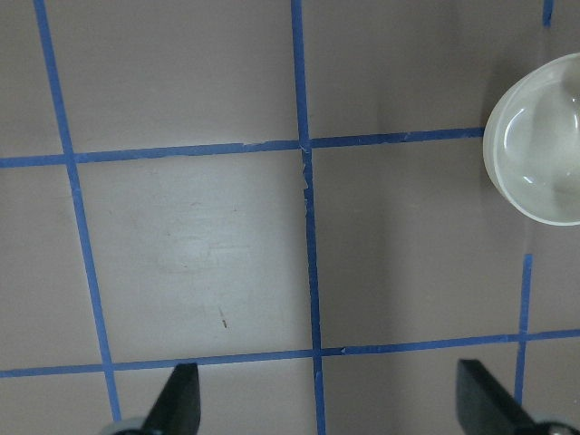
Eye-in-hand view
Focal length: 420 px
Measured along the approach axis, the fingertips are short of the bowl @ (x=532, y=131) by 28.7 centimeters.
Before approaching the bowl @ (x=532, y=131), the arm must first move 23.2 centimeters to the right and 11.6 centimeters up.
